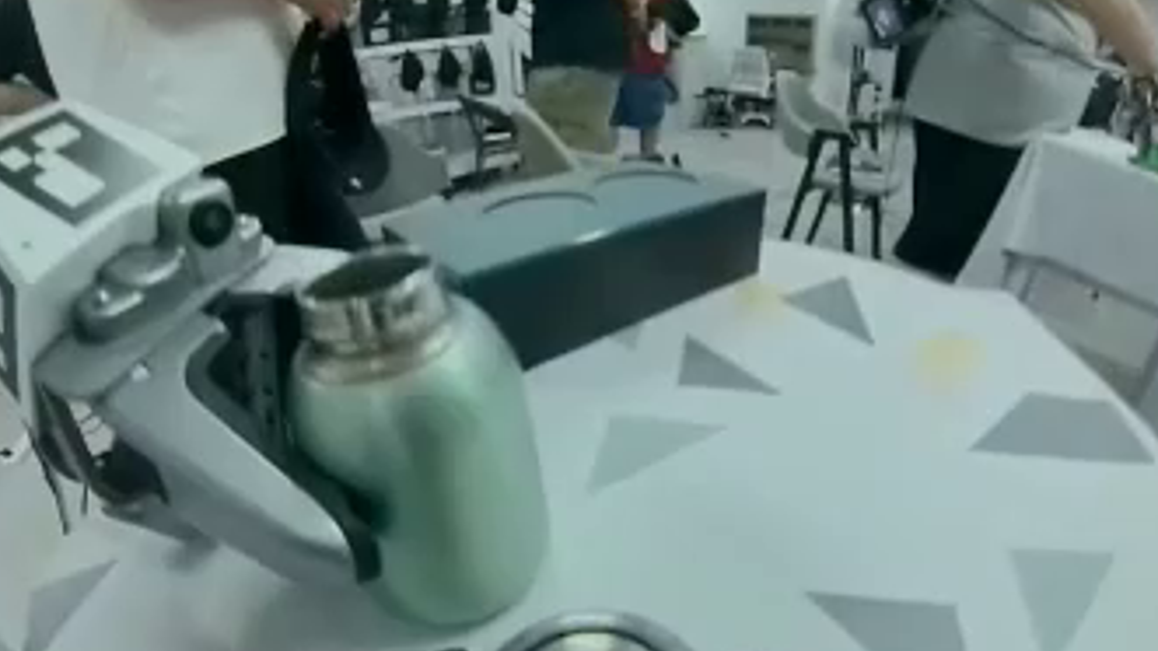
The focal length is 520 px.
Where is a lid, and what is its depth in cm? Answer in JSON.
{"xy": [379, 299], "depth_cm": 12.2}
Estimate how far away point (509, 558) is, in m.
0.170
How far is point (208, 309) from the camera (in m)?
0.162
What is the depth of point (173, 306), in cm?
15.0
